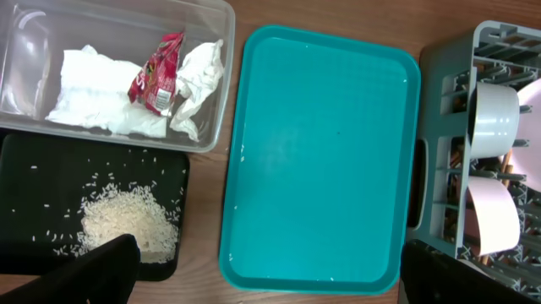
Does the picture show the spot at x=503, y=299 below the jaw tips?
yes
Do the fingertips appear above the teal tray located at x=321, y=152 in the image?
no
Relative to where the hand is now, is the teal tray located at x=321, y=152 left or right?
right
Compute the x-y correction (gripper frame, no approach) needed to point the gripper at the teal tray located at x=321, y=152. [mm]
right by 82, then down by 126
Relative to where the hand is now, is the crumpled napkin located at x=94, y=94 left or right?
left
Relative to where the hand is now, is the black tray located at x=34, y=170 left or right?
left
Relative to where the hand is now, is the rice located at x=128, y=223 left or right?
left
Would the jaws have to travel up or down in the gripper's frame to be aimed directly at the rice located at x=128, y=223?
down
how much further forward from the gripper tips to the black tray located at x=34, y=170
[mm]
263
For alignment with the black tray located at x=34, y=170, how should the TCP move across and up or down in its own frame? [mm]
left by 336, then down by 119
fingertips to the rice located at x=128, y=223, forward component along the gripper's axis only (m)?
0.240
